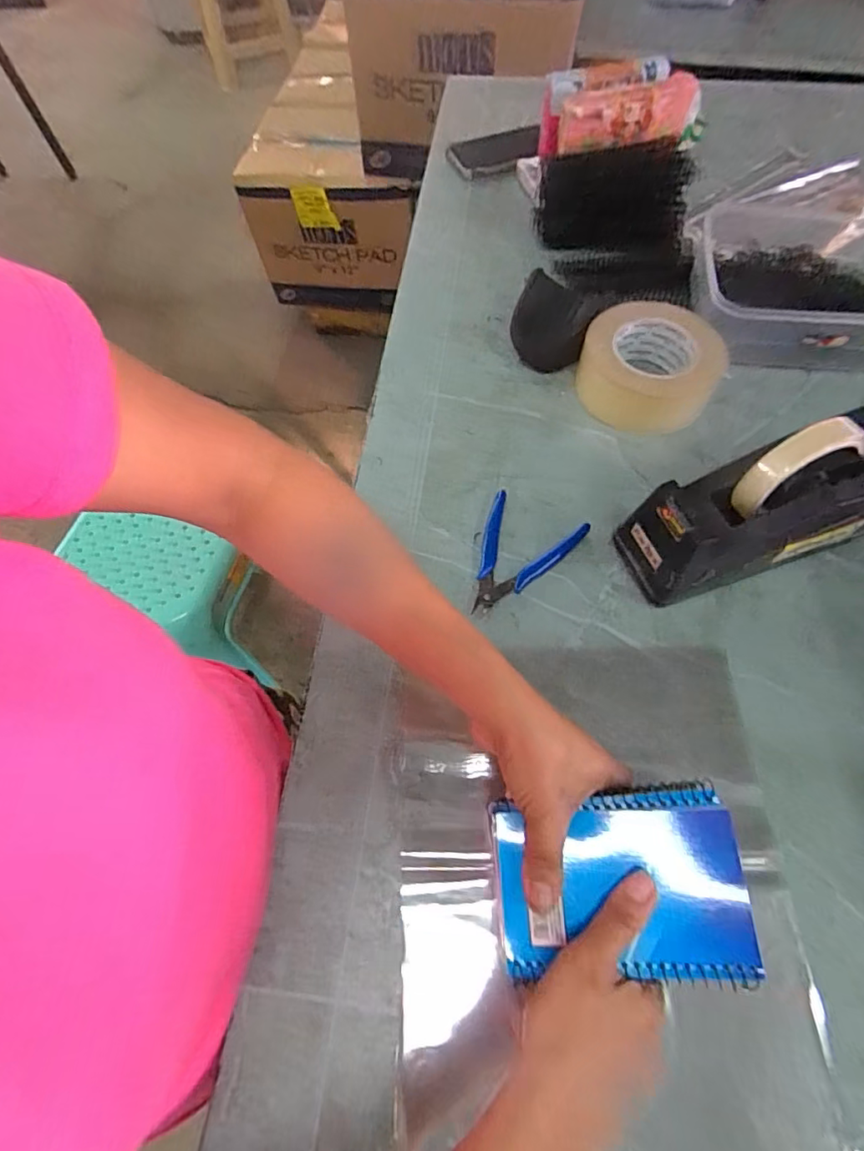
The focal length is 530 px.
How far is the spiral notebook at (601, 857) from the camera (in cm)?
29.4
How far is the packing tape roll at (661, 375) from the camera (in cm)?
52.5
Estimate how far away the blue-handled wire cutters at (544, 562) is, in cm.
45.6
